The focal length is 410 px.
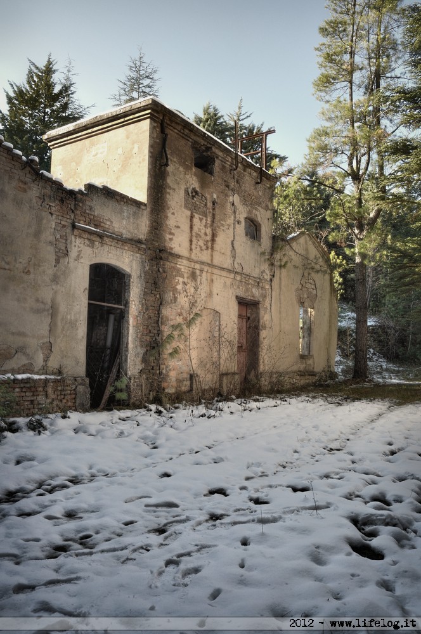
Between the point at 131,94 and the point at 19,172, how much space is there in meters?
22.2

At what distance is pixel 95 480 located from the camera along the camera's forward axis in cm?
391

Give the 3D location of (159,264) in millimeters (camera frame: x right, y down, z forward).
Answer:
(-1132, -1160, 9078)

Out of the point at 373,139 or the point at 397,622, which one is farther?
the point at 373,139

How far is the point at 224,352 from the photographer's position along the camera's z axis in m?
10.9

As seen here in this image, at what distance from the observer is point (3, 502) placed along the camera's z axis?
10.8 feet

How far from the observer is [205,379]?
10.1 metres

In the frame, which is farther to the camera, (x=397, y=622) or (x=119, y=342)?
(x=119, y=342)

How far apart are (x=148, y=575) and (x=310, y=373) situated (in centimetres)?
1332

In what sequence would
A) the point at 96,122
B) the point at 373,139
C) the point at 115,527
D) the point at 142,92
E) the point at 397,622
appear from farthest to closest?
the point at 142,92, the point at 373,139, the point at 96,122, the point at 115,527, the point at 397,622

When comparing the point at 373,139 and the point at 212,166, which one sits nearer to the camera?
the point at 212,166

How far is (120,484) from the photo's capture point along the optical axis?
12.3 ft

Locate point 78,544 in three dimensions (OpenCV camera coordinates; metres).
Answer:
(-0.84, 1.44, 2.60)

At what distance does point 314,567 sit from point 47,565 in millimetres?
1488

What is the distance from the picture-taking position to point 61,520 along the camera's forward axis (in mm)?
2969

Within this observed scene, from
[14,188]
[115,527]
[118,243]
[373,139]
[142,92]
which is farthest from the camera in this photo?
[142,92]

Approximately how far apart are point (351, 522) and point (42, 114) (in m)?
23.7

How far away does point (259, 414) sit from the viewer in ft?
25.6

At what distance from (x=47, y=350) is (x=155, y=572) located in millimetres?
5133

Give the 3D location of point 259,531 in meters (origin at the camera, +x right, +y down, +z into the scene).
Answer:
(0.32, 1.44, 2.74)

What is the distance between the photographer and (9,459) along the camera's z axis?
14.0ft

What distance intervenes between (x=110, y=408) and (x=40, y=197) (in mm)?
3985

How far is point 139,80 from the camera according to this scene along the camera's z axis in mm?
25406
